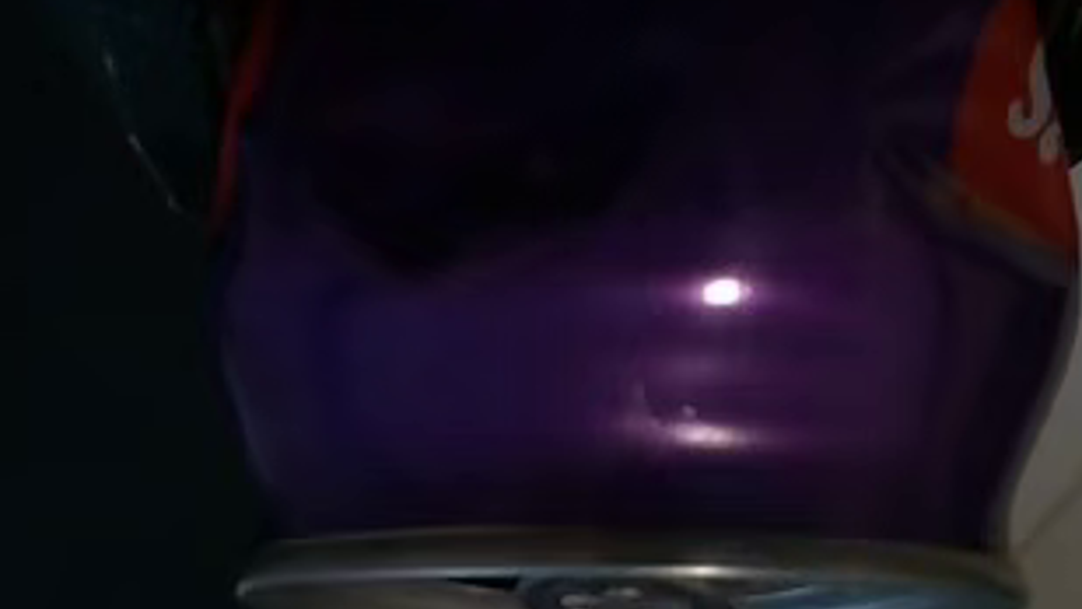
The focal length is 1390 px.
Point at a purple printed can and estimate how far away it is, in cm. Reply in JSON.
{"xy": [653, 292], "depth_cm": 6.6}
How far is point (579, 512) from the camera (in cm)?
6.8
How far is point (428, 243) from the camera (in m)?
0.071
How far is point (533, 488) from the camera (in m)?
0.068
